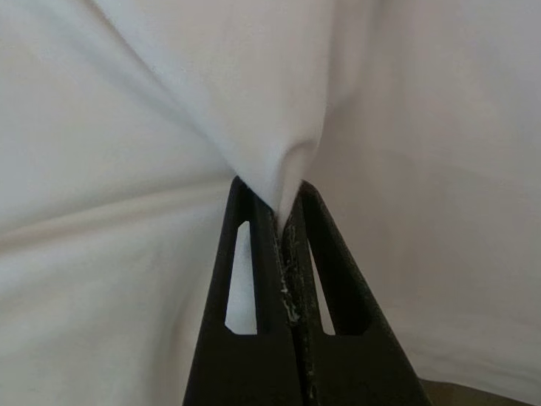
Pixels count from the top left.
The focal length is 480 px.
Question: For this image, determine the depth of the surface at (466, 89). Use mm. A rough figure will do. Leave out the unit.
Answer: 170

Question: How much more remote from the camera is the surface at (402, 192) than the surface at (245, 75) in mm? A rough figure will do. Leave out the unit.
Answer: 37

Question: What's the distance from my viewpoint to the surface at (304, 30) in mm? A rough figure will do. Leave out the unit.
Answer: 140

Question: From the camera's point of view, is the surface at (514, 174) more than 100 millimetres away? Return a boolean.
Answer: True

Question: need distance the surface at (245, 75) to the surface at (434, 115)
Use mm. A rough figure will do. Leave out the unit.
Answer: 73

